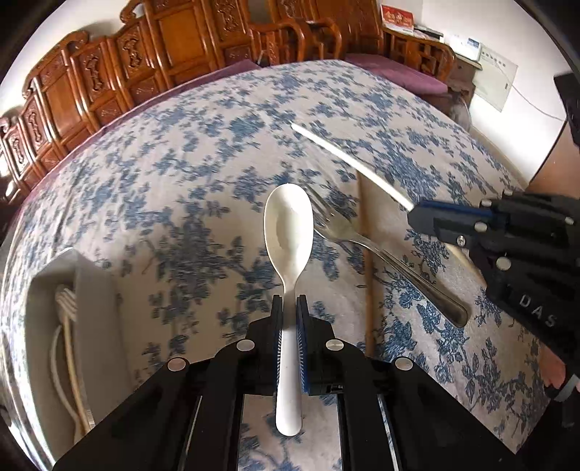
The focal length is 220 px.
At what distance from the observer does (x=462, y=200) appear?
0.19 m

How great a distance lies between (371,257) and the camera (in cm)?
16.2

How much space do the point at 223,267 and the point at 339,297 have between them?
3.52 inches

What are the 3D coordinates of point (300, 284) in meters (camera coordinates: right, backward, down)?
(0.007, -0.155, 0.027)

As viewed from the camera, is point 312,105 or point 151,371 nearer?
point 151,371

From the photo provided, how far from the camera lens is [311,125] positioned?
256mm

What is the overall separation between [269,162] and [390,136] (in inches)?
6.38

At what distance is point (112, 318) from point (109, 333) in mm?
16

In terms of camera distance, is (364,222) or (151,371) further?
(364,222)

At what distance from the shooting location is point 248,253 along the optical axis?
0.17m

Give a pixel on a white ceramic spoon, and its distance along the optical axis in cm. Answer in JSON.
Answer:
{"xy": [289, 225], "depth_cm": 15.2}

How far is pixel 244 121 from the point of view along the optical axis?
271 mm

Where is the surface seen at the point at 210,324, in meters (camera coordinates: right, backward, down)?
(-0.056, -0.144, 0.055)

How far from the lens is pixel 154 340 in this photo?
0.14m

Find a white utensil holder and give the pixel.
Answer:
(91, 308)

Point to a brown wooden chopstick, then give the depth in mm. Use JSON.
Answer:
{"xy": [368, 254], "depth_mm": 163}

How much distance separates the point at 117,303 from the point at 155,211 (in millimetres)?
102

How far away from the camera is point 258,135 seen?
0.819 feet

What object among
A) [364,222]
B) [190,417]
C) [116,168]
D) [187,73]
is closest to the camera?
[190,417]

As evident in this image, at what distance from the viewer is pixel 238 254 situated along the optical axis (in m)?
0.17
